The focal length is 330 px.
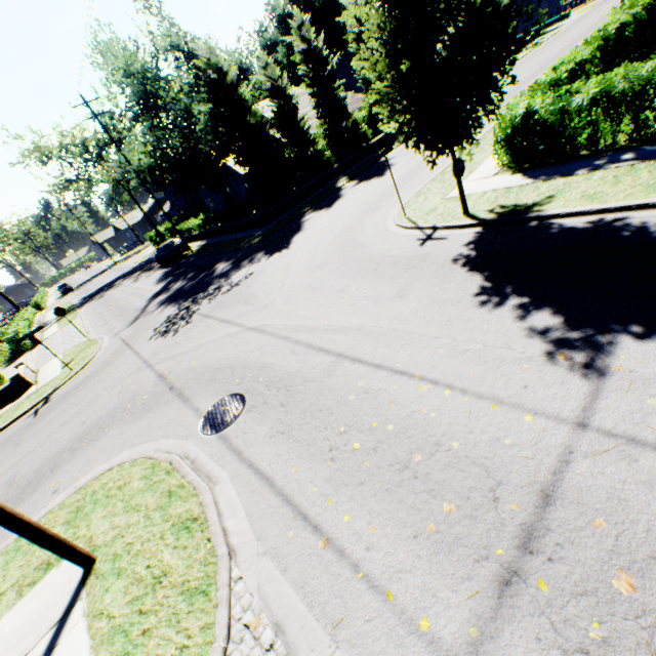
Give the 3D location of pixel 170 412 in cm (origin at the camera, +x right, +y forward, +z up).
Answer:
(-390, 814, -210)

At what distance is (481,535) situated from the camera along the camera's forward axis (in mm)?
3346

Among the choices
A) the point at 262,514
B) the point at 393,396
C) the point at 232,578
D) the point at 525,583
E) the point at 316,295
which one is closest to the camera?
the point at 525,583

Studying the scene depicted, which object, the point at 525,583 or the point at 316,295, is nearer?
the point at 525,583

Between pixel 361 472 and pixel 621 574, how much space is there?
267 centimetres

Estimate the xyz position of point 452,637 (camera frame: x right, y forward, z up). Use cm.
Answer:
(108, 286, -269)

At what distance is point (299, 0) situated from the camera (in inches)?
2499

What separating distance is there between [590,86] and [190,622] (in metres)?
13.6

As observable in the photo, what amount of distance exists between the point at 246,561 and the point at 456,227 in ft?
29.7

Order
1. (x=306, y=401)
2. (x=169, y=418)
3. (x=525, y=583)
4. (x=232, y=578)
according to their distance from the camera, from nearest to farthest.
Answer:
(x=525, y=583), (x=232, y=578), (x=306, y=401), (x=169, y=418)

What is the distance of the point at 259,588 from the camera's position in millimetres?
3887

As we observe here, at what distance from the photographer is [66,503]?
271 inches

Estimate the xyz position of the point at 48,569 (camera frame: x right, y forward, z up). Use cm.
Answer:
(-474, 557, -410)

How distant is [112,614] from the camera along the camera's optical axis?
438 cm

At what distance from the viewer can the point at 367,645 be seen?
3.06 meters

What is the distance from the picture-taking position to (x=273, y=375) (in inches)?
293

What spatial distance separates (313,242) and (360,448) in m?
11.3

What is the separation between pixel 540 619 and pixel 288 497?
10.1ft

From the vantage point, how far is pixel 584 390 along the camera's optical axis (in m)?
4.06

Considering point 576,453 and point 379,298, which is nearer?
point 576,453

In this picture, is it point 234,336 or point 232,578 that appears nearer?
point 232,578

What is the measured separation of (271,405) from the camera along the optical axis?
6.63 metres

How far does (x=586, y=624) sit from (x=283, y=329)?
299 inches
